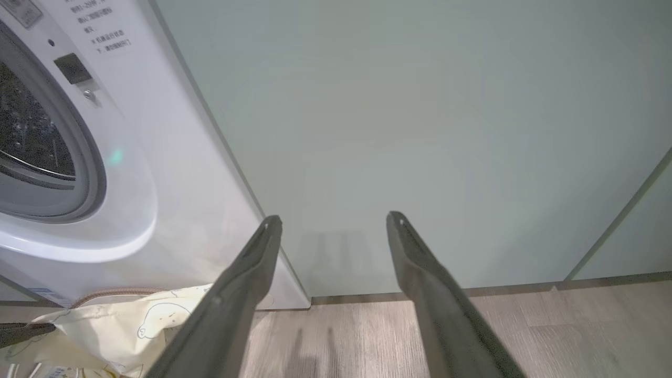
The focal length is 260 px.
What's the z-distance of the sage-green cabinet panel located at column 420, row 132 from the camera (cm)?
Around 21.9 centimetres

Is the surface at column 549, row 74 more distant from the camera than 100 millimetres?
Yes

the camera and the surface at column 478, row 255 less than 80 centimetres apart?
Yes

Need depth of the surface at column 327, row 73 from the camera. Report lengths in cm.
Around 18.7 centimetres

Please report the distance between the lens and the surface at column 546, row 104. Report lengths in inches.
Around 7.9 inches

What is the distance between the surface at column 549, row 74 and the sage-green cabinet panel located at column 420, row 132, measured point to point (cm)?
Around 10.0 centimetres

